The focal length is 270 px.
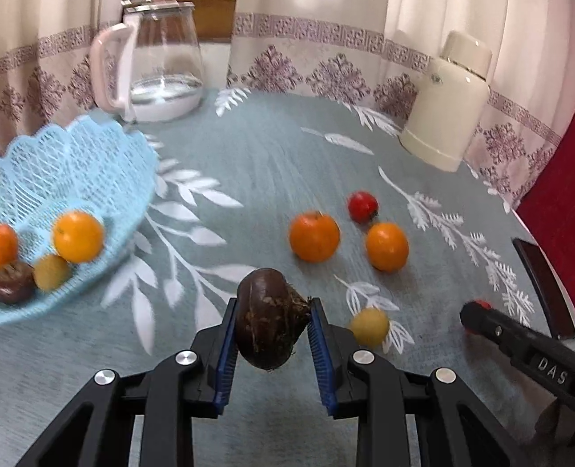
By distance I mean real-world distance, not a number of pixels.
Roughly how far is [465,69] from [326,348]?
465 millimetres

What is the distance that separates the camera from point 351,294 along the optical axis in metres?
0.20

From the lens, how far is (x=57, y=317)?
0.424 feet

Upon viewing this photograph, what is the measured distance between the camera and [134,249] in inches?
7.35

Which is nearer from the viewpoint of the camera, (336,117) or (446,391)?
(446,391)

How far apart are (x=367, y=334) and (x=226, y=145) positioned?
266 mm

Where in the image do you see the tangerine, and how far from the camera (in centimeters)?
(314, 235), 19.6 centimeters

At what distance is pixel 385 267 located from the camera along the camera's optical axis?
20.6 centimetres

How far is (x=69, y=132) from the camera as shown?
0.20 metres

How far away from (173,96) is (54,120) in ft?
1.31

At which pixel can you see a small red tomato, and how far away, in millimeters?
(362, 206), 248 millimeters

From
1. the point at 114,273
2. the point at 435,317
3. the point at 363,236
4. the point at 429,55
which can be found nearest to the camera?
the point at 114,273

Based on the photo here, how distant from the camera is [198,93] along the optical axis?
39.3 centimetres

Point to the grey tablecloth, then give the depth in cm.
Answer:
(253, 160), 30.1 cm

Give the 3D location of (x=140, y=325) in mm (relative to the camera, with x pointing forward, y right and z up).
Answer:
(146, -91, -57)

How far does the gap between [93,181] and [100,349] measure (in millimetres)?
167

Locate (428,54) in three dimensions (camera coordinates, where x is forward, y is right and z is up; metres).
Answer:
(0.494, 0.349, 0.433)

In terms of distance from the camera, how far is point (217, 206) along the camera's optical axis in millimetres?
237

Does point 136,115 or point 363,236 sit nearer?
point 363,236

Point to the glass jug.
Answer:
[161, 57]

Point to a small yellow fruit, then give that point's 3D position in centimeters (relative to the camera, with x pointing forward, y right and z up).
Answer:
(369, 325), at (15.6, 5.1, -5.6)

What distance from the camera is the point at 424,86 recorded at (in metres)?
0.38

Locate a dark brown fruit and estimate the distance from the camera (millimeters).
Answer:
(268,318), 97 millimeters
